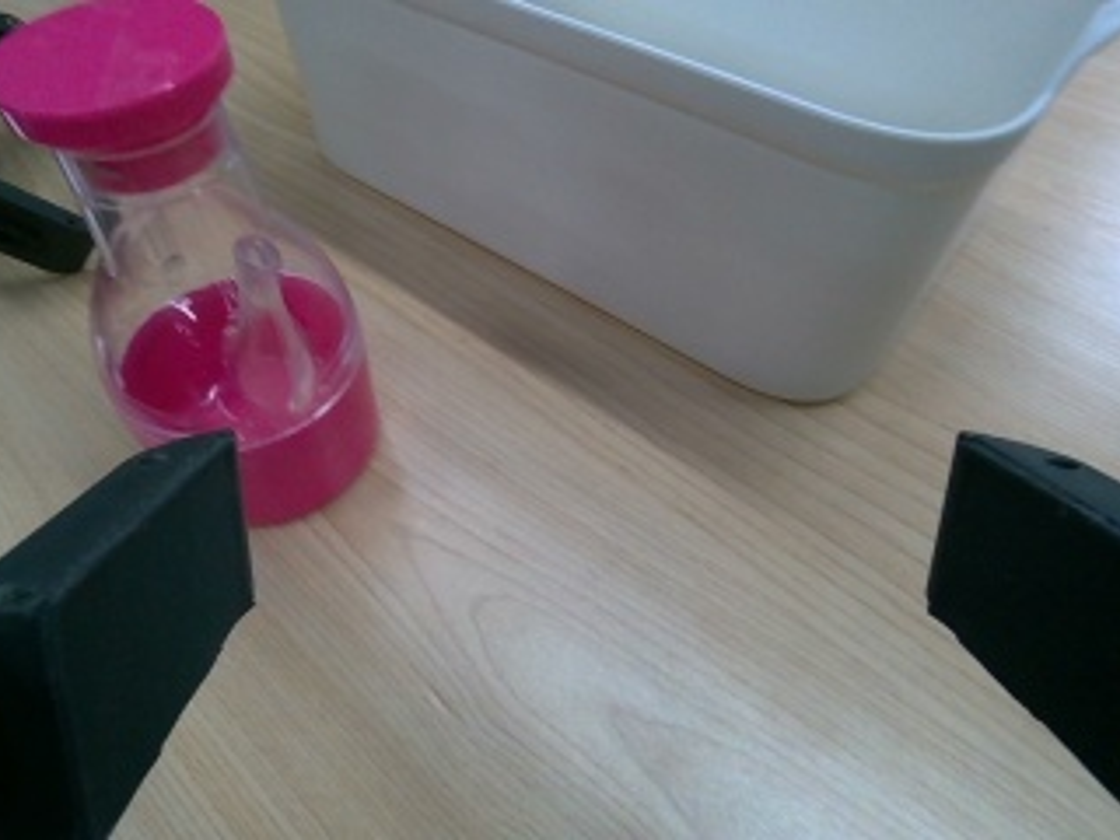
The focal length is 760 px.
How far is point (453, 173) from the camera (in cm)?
26.0
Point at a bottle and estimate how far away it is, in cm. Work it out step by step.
Pixel: (229, 351)
Opposite edges: (92, 298), (283, 220)
Apparent size = sqrt((283 - 92)**2 + (298 - 220)**2) = 206 px
True size ~ 4.5 cm
Distance from the camera = focal length * true size / apparent size = 760 * 4.5 / 206 = 16.6 cm
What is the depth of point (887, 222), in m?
0.17
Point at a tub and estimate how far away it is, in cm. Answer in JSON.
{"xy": [726, 159], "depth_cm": 18.3}
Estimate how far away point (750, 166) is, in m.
0.18
